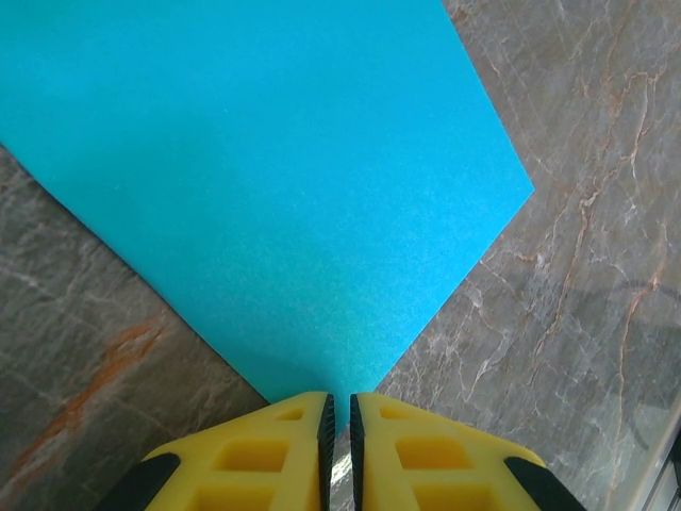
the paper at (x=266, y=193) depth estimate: 8.4 centimetres
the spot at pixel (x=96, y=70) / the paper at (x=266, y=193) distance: 3.4 centimetres
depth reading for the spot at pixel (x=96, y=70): 6.6 centimetres
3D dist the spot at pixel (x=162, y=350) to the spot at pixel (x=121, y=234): 2.2 centimetres
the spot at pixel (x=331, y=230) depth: 9.3 centimetres
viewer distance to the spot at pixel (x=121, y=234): 6.9 centimetres
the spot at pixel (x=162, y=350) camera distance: 7.4 centimetres
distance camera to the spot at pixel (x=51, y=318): 6.5 centimetres
